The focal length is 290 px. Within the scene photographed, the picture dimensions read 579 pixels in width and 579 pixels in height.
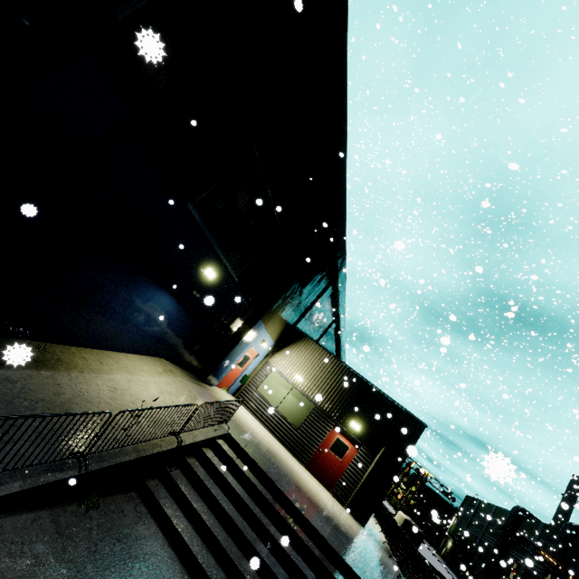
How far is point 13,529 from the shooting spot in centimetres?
353

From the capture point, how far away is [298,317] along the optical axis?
666 inches

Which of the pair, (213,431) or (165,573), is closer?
(165,573)

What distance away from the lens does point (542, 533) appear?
43.3 m

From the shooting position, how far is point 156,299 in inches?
330

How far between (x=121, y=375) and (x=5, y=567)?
4.44 meters

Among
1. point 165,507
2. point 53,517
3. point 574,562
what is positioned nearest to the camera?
point 53,517

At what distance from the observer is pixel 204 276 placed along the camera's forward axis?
9391mm

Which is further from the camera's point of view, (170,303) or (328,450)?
(328,450)

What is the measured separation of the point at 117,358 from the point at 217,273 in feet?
12.6

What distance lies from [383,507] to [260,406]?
10540 mm

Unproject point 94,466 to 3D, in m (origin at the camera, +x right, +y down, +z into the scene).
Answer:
(-3.10, 2.81, 4.61)

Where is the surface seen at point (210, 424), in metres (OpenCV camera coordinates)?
(-2.07, 3.54, 7.58)

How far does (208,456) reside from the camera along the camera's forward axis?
730 centimetres

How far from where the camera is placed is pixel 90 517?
178 inches

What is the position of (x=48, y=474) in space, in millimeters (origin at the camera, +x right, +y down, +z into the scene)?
(-3354, 2574, 4027)

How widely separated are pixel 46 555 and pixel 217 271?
24.0ft

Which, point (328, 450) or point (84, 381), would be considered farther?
point (328, 450)

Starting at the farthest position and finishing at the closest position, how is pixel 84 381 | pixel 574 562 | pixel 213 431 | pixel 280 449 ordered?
pixel 574 562, pixel 280 449, pixel 213 431, pixel 84 381

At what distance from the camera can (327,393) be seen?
14836 mm

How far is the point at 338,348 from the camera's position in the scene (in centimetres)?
2833

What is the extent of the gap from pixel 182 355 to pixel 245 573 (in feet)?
22.3

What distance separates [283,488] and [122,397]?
4.84m
